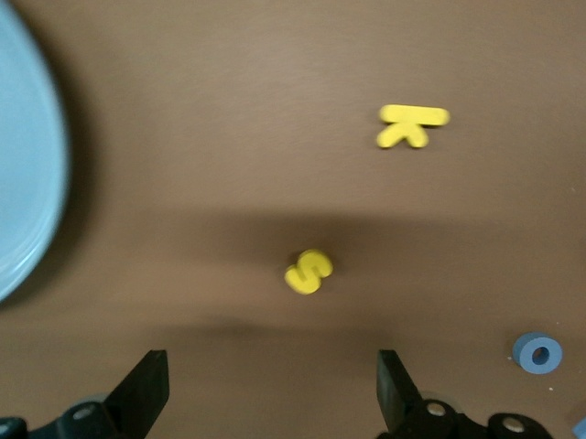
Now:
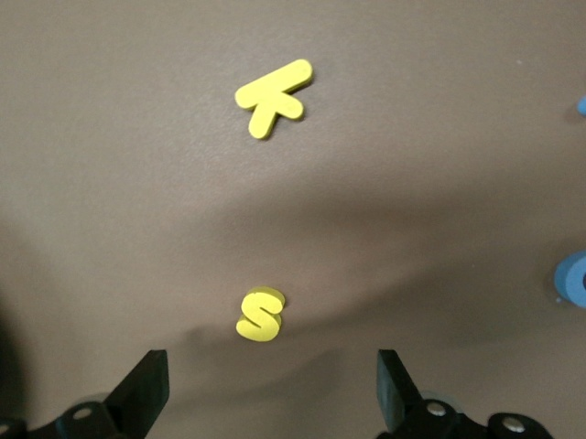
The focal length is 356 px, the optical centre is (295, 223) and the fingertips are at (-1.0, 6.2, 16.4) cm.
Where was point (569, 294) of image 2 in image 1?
[520, 357]
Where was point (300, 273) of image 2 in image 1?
[353, 256]
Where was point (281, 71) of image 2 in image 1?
[425, 110]
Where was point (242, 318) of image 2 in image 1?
[293, 268]
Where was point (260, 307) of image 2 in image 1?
[314, 266]
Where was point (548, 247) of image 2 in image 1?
[524, 319]
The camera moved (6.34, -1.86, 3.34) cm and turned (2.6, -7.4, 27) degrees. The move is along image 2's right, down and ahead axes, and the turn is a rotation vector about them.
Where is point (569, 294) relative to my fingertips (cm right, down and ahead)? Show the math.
Match in image 1: (520, 357)
Lens distortion: small
Without the rotation = (520, 357) rotated by (-2.6, 7.4, -27) degrees = (639, 247)
Disparity in x = 639 - 569 = 70 px
Pixels from centre = 639 - 295 = 344 px
Depth = (focal length * move right - pixels from centre * move ahead) / disparity = (356 * 6.34 - 344 * 3.34) / 70 = (2257.04 - 1148.96) / 70 = 1108.08 / 70 = 15.8 cm
Right of the camera: about 12.3 cm
Down from the camera: about 3.2 cm
From the fingertips = (right, down, depth) - fingertips = (12.3, 3.2, 15.8) - (-1.0, 6.2, 16.4) = (13.3, -3.0, -0.6) cm
Between the fingers? no
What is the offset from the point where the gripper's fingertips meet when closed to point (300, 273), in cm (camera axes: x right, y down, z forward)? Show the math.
Match in image 1: (353, 256)
Lens distortion: small
Without the rotation = (353, 256) rotated by (-2.6, 7.4, -27) degrees = (413, 231)
Disparity in x = 413 - 300 = 113 px
Pixels from centre = 413 - 295 = 118 px
Depth = (focal length * move right - pixels from centre * move ahead) / disparity = (356 * 6.34 - 118 * 3.34) / 113 = (2257.04 - 394.12) / 113 = 1862.92 / 113 = 16.5 cm
Right of the camera = (x - centre x) * depth / focal length = (300 - 295) * 16.5 / 356 = 0.2 cm
Down from the camera = (y - centre y) * depth / focal length = (273 - 223) * 16.5 / 356 = 2.3 cm
From the fingertips = (right, down, depth) - fingertips = (0.2, 2.3, 16.5) - (-1.0, 6.2, 16.4) = (1.2, -3.9, 0.1) cm
Between the fingers? no
